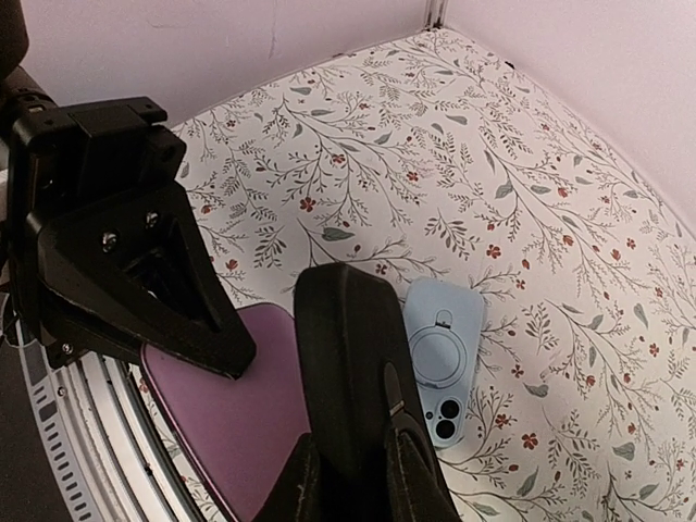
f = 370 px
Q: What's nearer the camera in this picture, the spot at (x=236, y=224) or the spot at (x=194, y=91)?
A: The spot at (x=236, y=224)
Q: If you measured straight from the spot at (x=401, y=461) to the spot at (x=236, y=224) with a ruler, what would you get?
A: 0.35 m
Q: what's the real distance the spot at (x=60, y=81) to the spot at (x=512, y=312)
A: 0.62 m
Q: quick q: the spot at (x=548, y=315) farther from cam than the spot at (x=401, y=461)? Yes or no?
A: Yes
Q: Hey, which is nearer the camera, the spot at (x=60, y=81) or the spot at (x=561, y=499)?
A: The spot at (x=561, y=499)
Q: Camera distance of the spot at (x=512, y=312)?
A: 0.34 m
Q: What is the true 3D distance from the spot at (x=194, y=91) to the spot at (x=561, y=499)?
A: 0.70 m
